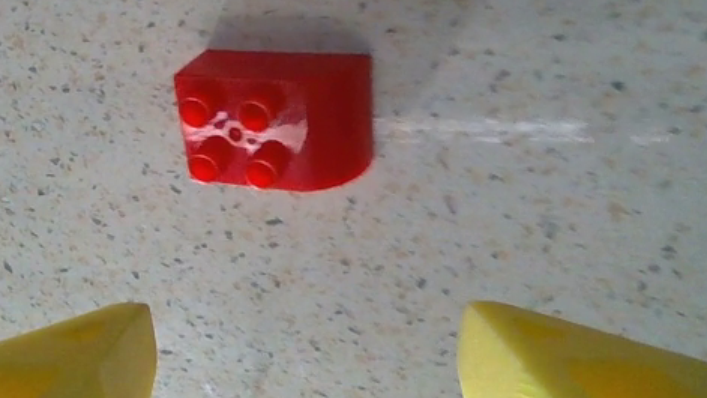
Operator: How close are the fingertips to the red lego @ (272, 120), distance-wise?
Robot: 2.3 in in a straight line.
